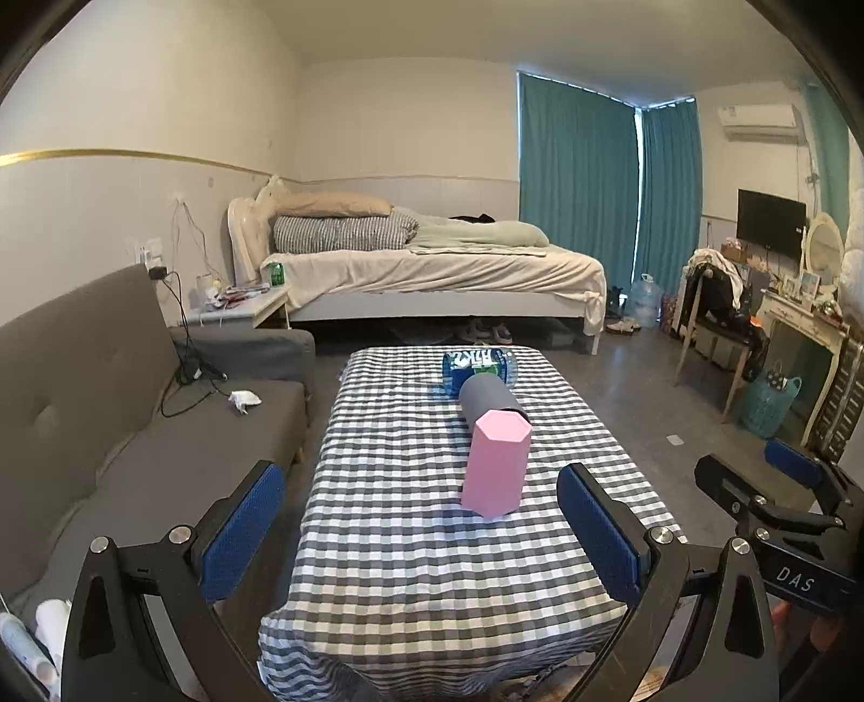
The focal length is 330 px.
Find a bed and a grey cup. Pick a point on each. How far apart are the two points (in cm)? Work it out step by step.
Bed: at (432, 270), depth ≈ 167.6 cm
Grey cup: at (489, 397), depth ≈ 39.4 cm
Gap in the image plane ≈ 54.9 cm
Depth gap = 167.6 - 39.4 = 128.2 cm
Straight-line distance = √(gap in the image plane² + depth gap²) = √(54.9² + 128.2²) = 139.5 cm
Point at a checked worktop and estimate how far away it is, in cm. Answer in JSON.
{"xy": [432, 551], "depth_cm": 27.0}
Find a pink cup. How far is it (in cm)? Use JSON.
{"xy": [495, 466], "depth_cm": 28.5}
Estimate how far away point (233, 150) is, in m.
1.383
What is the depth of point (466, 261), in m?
1.661
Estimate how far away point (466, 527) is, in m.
0.296
